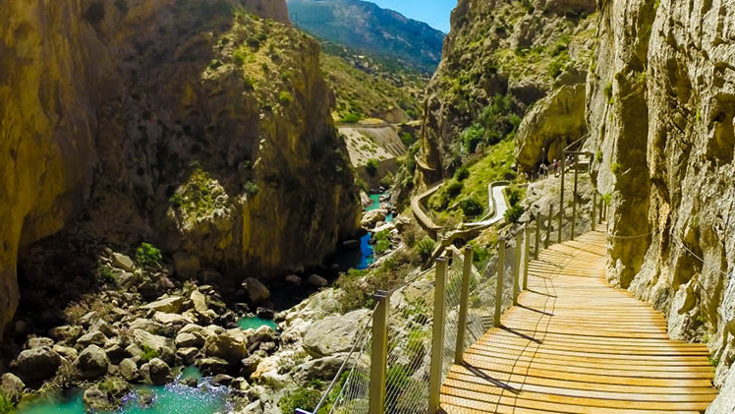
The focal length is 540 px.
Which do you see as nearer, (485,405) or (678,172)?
(485,405)

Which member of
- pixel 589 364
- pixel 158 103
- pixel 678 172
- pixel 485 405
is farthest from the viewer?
pixel 158 103

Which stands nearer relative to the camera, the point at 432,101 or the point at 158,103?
the point at 158,103

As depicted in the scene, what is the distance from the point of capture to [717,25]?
255 inches

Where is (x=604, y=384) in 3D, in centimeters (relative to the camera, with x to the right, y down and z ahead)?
(279, 209, 634)

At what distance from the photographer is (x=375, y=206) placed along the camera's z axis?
7307cm

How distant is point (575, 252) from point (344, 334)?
8497mm

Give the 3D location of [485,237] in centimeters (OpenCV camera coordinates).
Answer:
(595, 153, 2697)

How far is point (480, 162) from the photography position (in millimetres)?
47144

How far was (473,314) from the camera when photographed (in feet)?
26.4

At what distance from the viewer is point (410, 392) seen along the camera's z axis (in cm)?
609

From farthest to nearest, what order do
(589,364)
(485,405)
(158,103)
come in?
(158,103) > (589,364) > (485,405)

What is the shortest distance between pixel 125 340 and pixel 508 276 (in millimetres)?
20304

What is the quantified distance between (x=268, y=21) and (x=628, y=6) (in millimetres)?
43415

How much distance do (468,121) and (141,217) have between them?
113 feet

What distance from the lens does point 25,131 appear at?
27.9 m

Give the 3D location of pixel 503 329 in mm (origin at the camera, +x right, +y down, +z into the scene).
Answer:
(2179, 1967, 8611)

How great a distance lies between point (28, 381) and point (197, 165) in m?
19.4

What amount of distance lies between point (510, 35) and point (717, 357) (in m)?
56.5

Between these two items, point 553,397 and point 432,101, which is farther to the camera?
point 432,101

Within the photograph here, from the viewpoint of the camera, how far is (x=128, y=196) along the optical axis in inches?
1432

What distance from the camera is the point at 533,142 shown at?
38.5m

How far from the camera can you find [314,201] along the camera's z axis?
45067 mm
